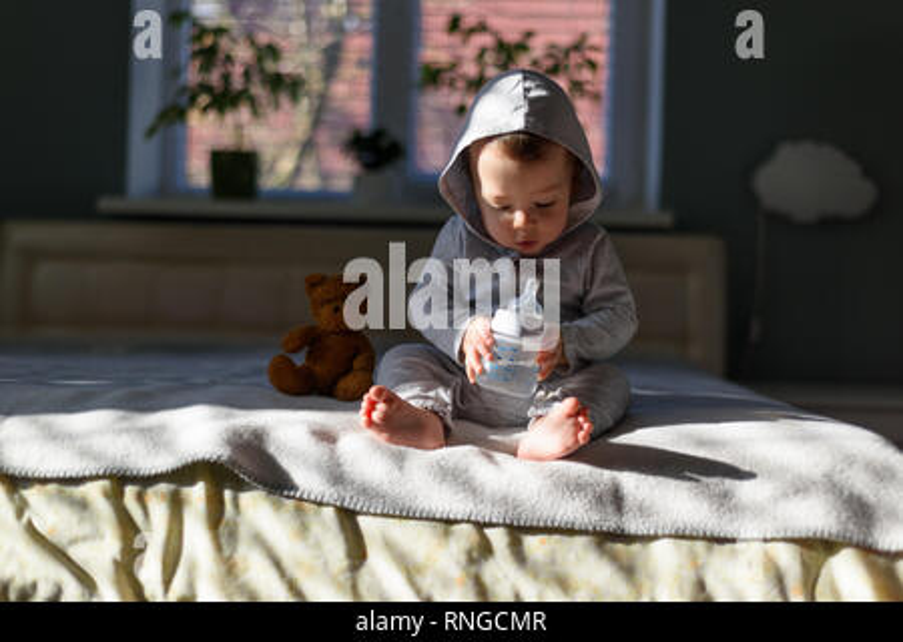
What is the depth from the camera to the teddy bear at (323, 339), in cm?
167.7
